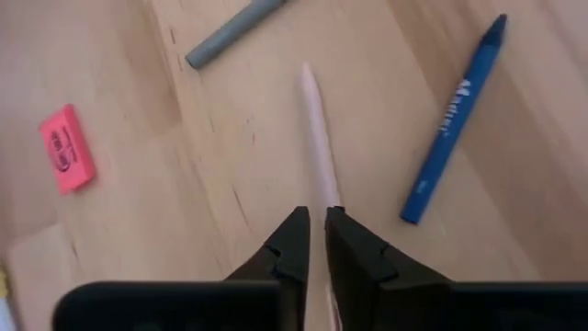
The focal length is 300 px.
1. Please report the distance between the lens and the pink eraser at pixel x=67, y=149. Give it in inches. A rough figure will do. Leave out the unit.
6
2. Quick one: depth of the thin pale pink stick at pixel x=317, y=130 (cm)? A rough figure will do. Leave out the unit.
13
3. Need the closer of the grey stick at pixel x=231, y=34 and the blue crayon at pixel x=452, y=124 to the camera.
blue crayon
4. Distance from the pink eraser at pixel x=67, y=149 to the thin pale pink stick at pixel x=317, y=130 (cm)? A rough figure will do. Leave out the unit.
14
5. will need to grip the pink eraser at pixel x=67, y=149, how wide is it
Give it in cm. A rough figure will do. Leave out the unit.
2
